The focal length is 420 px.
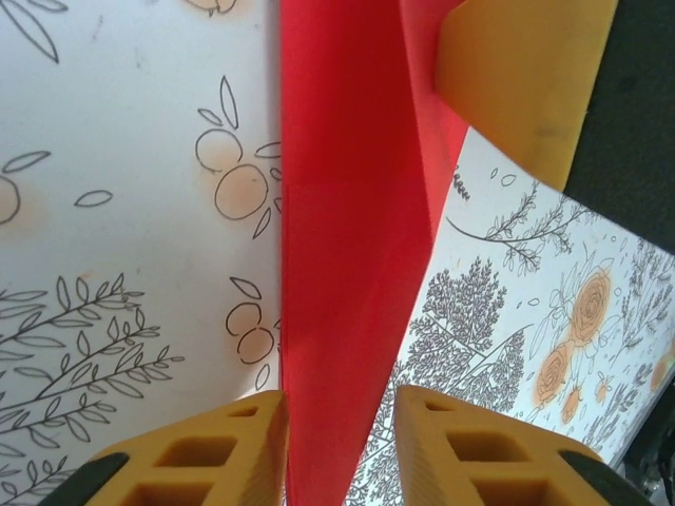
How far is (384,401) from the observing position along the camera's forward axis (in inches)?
5.20

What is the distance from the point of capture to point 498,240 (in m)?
0.150

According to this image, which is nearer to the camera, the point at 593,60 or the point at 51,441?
the point at 593,60

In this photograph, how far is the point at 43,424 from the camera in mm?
77

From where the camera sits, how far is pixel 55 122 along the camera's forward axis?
6.9 cm

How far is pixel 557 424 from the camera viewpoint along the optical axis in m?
0.217

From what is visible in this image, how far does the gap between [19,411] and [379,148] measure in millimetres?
92

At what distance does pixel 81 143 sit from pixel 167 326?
0.039 metres

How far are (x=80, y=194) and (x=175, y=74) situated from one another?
0.028 metres

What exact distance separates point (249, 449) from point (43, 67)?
0.229 ft

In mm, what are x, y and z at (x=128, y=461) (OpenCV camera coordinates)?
(-31, 32, 62)

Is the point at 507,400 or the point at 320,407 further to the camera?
the point at 507,400

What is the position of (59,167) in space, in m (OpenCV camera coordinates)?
(-0.047, -0.015, 0.071)

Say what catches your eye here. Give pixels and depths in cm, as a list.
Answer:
- red paper (348, 264): 10.7 cm

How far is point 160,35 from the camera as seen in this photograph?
0.075 m

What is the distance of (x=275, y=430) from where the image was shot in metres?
0.080

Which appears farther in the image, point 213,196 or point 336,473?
point 336,473

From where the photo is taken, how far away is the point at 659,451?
1.070 feet
